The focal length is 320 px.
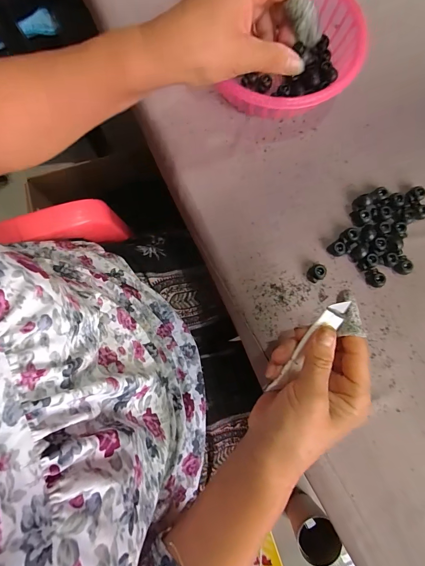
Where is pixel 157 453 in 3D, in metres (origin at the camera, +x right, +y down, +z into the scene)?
(-0.044, 0.138, 0.259)

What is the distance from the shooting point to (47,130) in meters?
0.284

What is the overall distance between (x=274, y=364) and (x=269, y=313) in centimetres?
6.1

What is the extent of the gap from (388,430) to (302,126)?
1.071 ft

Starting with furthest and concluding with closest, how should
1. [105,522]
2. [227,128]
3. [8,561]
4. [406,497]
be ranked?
[227,128] → [406,497] → [105,522] → [8,561]

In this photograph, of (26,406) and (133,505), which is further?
(133,505)

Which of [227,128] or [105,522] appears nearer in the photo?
[105,522]

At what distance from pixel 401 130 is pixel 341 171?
96 millimetres

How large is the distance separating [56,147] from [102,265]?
0.436 feet

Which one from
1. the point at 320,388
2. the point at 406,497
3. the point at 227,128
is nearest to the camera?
the point at 320,388

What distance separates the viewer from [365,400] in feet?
0.796

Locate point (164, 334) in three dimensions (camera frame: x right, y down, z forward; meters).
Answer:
(-0.056, 0.061, 0.376)

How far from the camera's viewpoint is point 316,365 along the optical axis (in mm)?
242

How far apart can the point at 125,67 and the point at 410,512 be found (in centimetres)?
44.9

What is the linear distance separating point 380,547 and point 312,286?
0.797 feet

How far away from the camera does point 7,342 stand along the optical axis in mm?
173

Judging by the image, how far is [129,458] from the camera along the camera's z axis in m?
0.210

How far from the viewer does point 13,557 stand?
142mm

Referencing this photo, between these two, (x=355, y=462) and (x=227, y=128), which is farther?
(x=227, y=128)

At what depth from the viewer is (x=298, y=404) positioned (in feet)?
0.761

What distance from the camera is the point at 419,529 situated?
11.45 inches

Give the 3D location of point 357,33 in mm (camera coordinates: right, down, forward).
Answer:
(154, -264, 341)

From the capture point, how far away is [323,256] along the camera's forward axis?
335 millimetres
